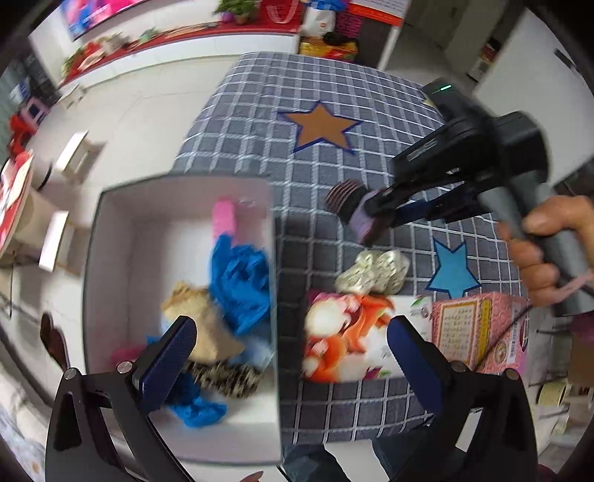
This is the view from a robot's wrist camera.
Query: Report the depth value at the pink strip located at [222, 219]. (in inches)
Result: Roughly 9.9 inches.
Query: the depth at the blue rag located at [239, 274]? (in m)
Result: Roughly 0.211 metres.
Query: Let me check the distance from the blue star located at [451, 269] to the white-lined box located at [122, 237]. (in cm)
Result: Roughly 49.5 centimetres.
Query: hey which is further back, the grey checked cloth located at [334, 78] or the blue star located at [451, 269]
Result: The grey checked cloth.
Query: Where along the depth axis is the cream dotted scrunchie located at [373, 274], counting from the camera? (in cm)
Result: Roughly 23.7 centimetres.
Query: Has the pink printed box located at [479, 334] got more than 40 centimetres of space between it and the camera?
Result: Nope.
